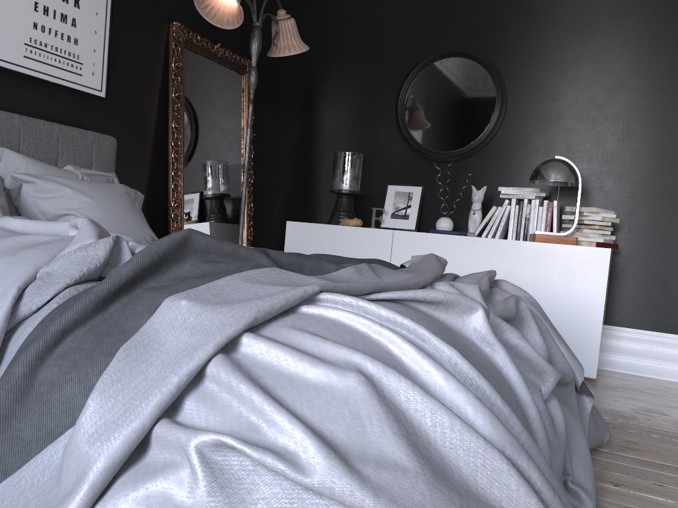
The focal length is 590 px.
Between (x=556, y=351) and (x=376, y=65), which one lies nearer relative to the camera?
(x=556, y=351)

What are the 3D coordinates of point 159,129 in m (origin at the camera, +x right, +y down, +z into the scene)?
(-1.26, -0.96, 4.11)

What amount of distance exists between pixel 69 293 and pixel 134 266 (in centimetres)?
22

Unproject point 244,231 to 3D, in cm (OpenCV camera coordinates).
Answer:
(-78, -29, 488)

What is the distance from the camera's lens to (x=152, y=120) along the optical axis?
13.3 feet

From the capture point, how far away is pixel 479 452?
1030 mm

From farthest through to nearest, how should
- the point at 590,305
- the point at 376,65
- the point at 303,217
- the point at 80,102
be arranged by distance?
1. the point at 303,217
2. the point at 376,65
3. the point at 590,305
4. the point at 80,102

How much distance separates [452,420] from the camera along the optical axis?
104 cm

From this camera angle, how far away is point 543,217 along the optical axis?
4.20 meters

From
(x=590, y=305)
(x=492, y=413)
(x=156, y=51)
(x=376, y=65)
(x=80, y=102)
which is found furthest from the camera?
(x=376, y=65)

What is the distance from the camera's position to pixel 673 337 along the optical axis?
413cm

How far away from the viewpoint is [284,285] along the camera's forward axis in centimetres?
139

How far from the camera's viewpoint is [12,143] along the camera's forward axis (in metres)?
2.98

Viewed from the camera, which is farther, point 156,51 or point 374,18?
point 374,18

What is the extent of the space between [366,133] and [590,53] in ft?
6.08

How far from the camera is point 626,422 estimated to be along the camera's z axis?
3005mm

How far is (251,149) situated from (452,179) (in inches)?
66.7

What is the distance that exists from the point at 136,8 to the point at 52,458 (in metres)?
3.54

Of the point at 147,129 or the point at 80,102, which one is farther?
the point at 147,129

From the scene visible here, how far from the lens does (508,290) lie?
7.97ft

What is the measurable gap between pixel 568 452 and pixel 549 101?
10.9ft

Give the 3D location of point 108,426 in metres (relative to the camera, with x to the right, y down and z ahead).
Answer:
(-0.37, 0.26, 0.95)

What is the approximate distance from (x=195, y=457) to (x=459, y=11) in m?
4.70
